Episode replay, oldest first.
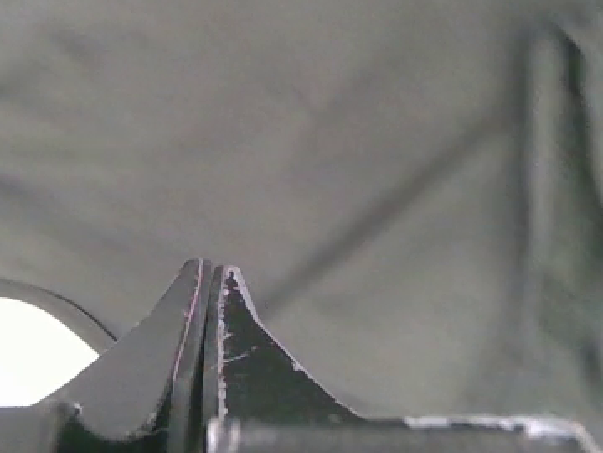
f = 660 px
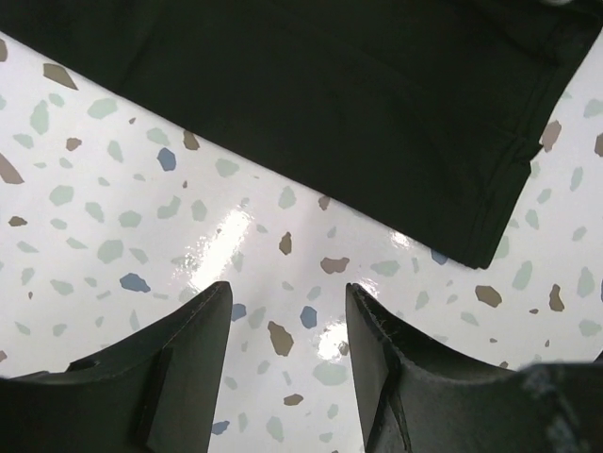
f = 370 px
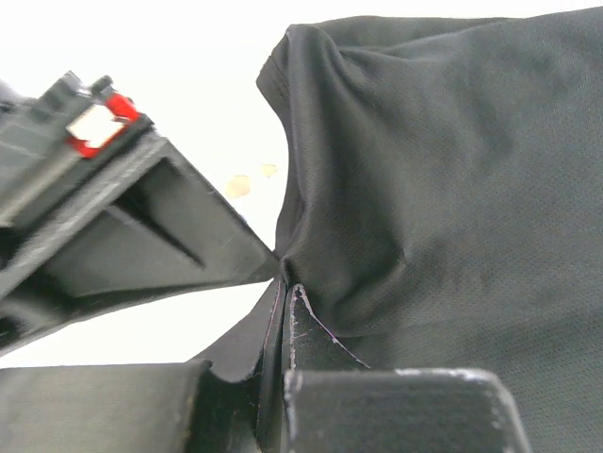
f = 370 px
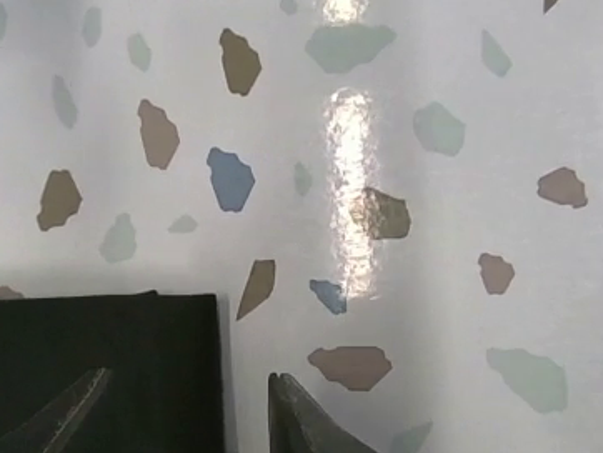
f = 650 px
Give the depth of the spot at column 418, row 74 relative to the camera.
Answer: The camera is 169 mm from the spot at column 418, row 74.
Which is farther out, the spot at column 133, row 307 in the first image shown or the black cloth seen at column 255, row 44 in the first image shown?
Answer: That would be the spot at column 133, row 307 in the first image shown.
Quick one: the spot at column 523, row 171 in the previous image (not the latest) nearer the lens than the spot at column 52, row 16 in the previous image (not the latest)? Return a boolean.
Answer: true
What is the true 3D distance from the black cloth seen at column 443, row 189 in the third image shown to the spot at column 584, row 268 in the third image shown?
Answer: They're about 68 mm apart.
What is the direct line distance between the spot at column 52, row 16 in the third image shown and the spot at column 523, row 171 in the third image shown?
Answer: Roughly 306 mm in a straight line.
